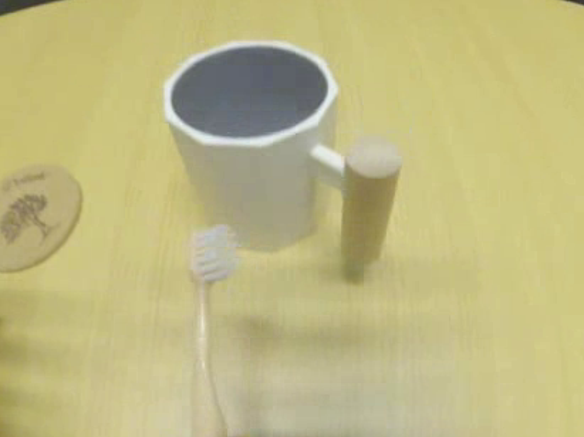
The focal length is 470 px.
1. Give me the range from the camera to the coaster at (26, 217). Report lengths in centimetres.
It's about 29.6cm away.
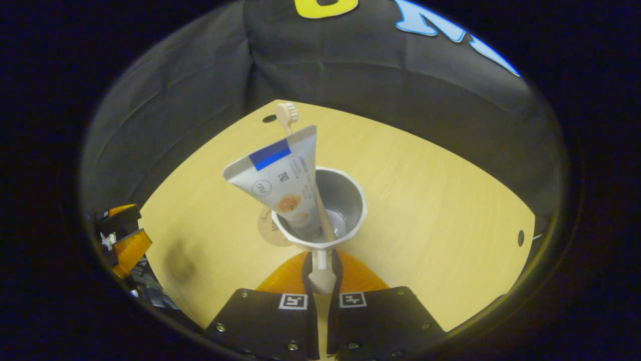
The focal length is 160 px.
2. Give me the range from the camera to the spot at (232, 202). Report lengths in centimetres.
It's about 30.0cm away.
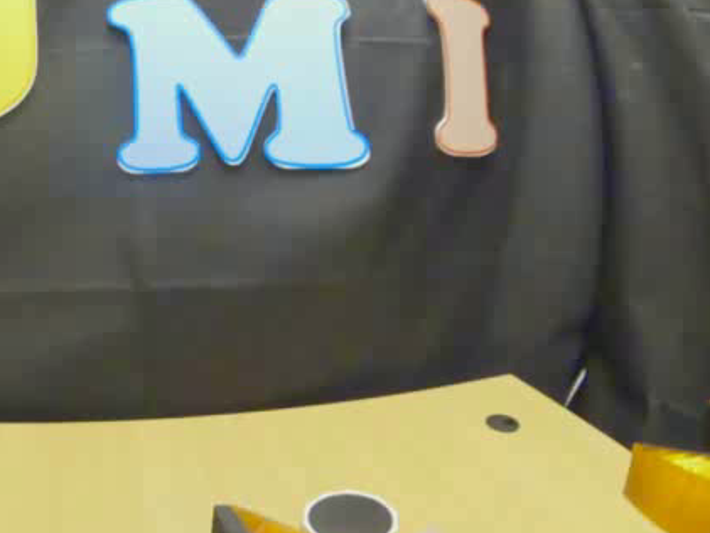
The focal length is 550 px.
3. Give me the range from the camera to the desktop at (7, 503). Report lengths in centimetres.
It's about 43.2cm away.
